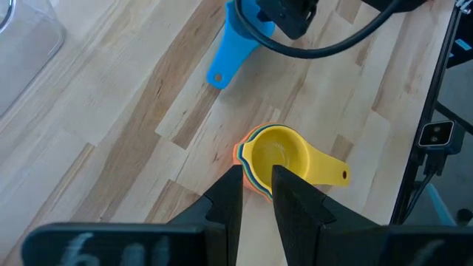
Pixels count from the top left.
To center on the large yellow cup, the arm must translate right.
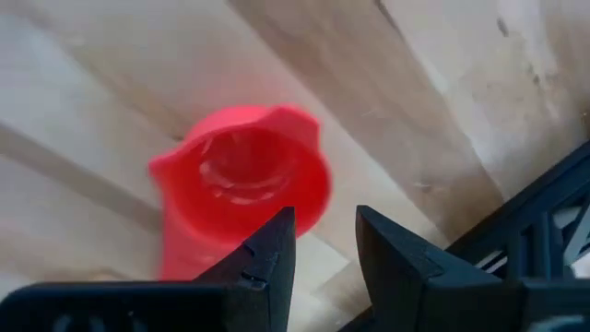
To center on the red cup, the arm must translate left.
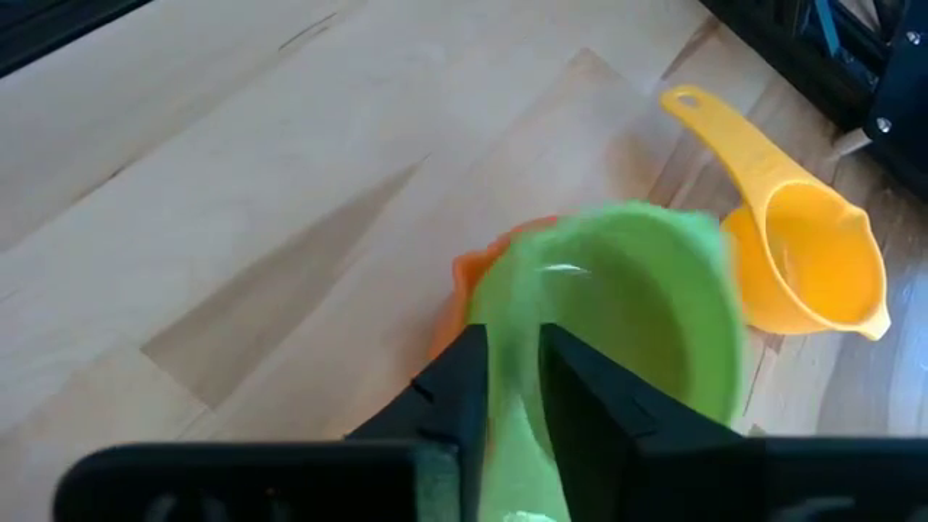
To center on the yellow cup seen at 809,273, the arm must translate right.
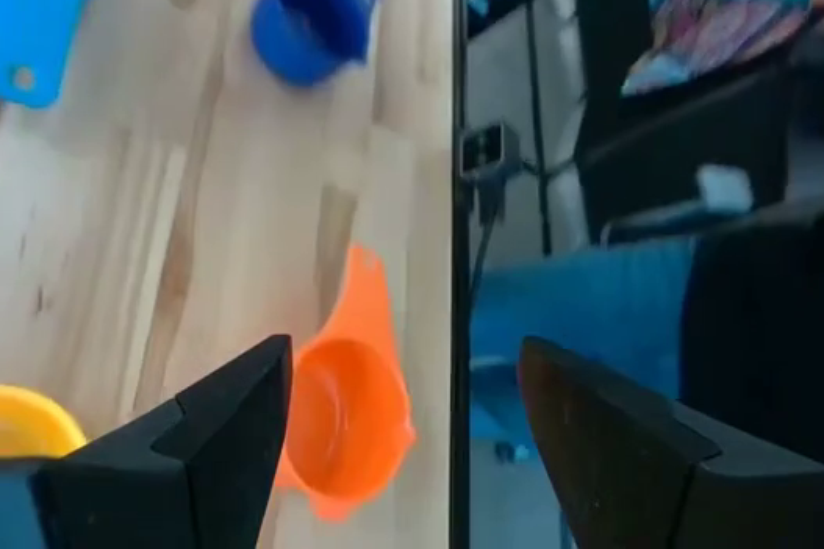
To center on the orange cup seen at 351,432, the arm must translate left.
